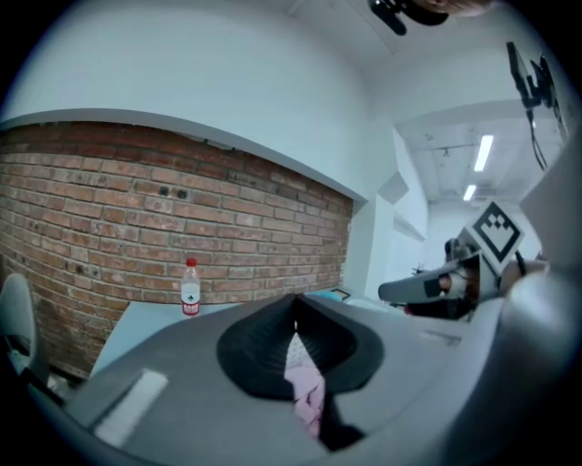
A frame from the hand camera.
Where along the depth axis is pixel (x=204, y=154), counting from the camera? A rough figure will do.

46 centimeters

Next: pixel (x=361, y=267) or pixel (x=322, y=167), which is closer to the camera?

Pixel (x=322, y=167)

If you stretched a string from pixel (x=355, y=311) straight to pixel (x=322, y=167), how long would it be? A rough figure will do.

67 centimeters

